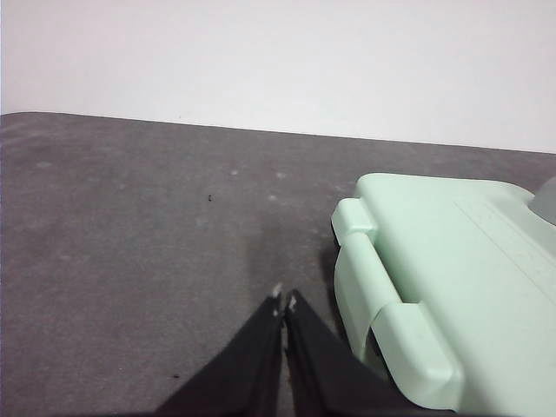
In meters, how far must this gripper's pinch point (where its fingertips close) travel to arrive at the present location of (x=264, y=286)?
0.218

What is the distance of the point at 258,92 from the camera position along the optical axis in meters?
0.684

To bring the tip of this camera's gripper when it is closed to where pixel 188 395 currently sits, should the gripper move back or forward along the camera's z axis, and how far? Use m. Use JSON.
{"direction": "back", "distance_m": 0.053}

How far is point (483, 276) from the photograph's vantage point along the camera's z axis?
0.760 feet

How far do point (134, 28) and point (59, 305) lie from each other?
48.3cm

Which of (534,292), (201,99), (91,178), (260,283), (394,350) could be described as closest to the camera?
(394,350)

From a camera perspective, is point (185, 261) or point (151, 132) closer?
point (185, 261)

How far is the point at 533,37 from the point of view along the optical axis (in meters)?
0.680

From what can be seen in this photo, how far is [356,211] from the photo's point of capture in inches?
12.05

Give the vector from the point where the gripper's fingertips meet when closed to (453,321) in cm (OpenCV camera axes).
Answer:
(8.3, 2.7, 7.6)

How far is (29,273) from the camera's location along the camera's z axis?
317mm

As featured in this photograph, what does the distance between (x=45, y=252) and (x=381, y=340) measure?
0.955ft

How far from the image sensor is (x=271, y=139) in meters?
0.676

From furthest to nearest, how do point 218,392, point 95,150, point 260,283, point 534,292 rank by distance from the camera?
point 95,150
point 260,283
point 534,292
point 218,392

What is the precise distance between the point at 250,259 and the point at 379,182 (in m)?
0.136

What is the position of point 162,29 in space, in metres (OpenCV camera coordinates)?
(-0.190, -0.280, 0.620)

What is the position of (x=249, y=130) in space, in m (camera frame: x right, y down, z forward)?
(-0.063, -0.141, 0.708)

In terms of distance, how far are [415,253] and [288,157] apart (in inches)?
15.11

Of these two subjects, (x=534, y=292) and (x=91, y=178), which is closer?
(x=534, y=292)

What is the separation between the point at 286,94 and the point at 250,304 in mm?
467

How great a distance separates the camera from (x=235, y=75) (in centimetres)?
66.6

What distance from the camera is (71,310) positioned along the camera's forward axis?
288 millimetres

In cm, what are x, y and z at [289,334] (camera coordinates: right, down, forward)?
(0.1, 3.3, 10.5)

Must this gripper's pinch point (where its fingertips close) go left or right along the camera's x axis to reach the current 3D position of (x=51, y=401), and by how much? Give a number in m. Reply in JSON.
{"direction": "left", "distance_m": 0.135}

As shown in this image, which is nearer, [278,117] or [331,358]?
[331,358]

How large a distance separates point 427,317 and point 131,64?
24.17 inches

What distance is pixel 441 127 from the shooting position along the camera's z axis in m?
0.751
